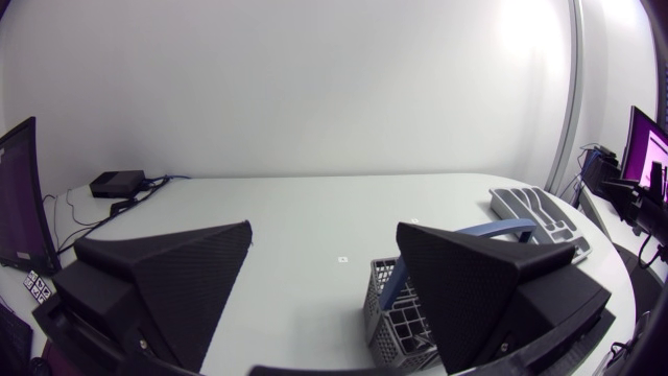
1. Is the surface at (166, 143) more than 120 cm from where the picture was taken? Answer in JSON.
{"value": false}
2. Depth-wise, the surface at (307, 192) or the basket: which comes first? Answer in JSON.
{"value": "basket"}
